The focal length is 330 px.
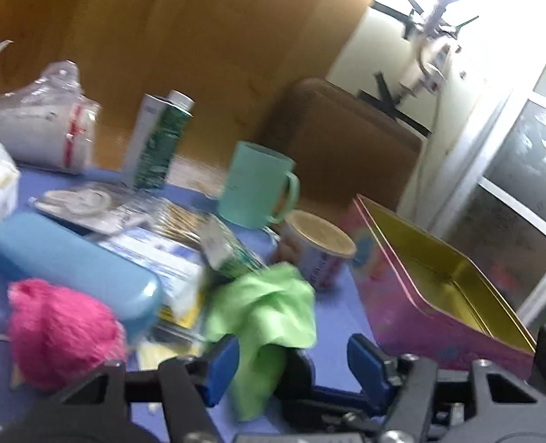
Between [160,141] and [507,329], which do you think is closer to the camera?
[160,141]

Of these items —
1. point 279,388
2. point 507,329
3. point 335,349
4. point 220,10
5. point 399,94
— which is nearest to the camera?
point 279,388

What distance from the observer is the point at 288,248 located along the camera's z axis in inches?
13.69

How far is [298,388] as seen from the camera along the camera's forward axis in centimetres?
19.0

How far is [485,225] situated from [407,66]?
0.409 m

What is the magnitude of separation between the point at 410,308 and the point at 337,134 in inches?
12.97

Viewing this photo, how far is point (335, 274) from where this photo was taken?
33.5 cm

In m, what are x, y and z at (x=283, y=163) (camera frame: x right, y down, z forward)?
(0.012, -0.069, 0.388)

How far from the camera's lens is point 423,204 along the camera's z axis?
76.6 centimetres

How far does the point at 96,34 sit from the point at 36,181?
198mm

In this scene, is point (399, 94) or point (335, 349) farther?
point (399, 94)

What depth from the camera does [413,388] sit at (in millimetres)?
73

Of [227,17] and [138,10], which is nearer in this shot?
[138,10]

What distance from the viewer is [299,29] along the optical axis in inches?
16.97

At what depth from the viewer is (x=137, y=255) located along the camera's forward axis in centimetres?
24.1

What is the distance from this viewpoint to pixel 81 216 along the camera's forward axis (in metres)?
0.256

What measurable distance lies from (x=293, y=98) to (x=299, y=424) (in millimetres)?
441

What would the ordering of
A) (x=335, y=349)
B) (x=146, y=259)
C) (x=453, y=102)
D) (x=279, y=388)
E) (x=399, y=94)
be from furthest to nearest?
1. (x=453, y=102)
2. (x=399, y=94)
3. (x=335, y=349)
4. (x=146, y=259)
5. (x=279, y=388)

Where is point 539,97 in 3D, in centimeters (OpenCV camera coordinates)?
(63.0, -33.1, 56.7)

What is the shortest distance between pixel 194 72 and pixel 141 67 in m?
0.074

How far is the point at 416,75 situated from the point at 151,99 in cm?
45.6

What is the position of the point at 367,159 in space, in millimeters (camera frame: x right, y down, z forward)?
(172, -117, 585)

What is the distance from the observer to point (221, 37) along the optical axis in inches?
15.72
